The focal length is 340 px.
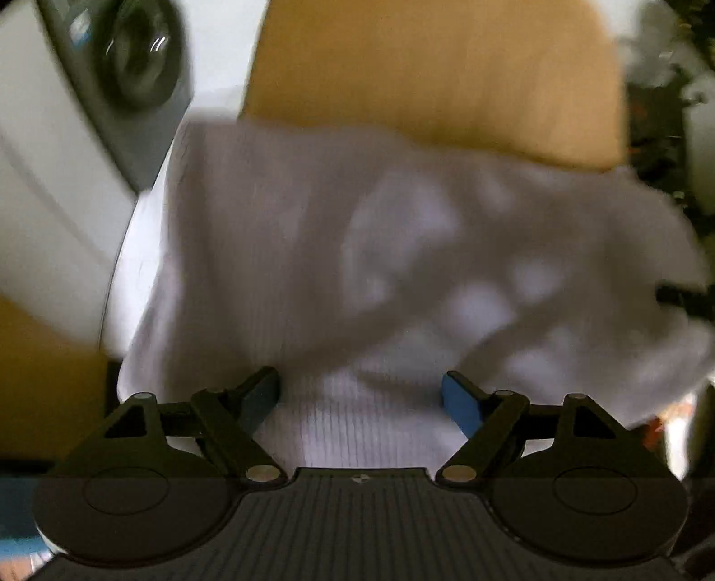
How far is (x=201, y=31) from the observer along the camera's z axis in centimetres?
86.3

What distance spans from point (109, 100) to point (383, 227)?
0.968 m

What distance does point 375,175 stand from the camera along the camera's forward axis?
0.181 m

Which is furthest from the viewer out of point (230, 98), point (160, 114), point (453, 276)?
point (230, 98)

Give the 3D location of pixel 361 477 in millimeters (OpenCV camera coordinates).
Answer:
(1, 37, 60)

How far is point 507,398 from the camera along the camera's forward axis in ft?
0.307

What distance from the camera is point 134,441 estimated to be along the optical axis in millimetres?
61

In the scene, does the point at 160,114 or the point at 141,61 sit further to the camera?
the point at 160,114

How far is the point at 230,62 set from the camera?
1.027 m

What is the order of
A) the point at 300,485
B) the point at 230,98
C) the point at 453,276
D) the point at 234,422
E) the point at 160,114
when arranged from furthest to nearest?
the point at 230,98 → the point at 160,114 → the point at 453,276 → the point at 234,422 → the point at 300,485

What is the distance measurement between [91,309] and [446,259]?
2.977 feet

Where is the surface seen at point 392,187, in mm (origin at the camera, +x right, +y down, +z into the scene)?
(19, -57, 179)

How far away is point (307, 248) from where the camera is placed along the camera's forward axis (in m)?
0.161

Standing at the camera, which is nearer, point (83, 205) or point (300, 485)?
point (300, 485)

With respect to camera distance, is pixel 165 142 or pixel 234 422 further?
pixel 165 142

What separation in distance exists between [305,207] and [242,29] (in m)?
1.234

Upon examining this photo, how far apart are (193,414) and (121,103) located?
3.409ft

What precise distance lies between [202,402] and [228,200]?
112mm

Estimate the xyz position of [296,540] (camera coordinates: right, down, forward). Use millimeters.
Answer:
(-10, 40, 43)

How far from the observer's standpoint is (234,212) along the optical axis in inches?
6.40

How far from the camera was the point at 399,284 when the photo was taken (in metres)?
0.158

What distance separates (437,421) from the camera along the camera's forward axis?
13.4 centimetres

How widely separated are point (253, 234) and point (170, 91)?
1162 millimetres
